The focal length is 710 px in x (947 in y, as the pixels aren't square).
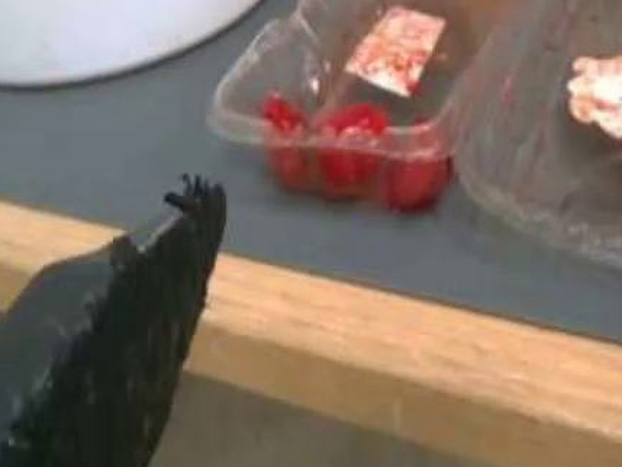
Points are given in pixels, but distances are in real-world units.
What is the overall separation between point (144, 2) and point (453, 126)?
174mm

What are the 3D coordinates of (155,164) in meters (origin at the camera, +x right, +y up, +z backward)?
(-0.066, 0.023, -0.329)

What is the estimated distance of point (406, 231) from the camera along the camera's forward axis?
0.902 feet

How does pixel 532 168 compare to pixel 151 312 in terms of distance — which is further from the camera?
pixel 532 168

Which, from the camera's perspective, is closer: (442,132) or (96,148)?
(442,132)

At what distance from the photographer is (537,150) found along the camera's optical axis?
25.8cm

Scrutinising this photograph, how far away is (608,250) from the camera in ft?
0.759

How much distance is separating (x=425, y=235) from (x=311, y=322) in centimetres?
5.2

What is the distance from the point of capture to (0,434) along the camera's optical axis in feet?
0.256

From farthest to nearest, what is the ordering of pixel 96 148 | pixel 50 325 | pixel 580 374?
pixel 96 148 > pixel 580 374 > pixel 50 325

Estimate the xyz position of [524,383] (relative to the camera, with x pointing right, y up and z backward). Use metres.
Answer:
(0.068, -0.036, -0.219)

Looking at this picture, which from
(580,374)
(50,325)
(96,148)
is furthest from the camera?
(96,148)

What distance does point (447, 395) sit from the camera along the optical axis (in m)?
0.227

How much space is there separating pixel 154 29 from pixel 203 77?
2.8cm

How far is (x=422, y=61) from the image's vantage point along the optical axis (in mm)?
323

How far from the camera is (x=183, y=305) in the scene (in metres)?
0.114

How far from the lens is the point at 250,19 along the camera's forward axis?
1.335ft

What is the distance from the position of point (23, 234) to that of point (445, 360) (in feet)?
0.593

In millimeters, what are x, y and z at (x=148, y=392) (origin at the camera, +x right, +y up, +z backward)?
(-21, -16, -104)

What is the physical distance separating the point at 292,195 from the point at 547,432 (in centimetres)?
13.4

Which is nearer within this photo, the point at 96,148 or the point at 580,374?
the point at 580,374

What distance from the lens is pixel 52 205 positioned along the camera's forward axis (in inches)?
12.74

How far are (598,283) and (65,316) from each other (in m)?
0.196
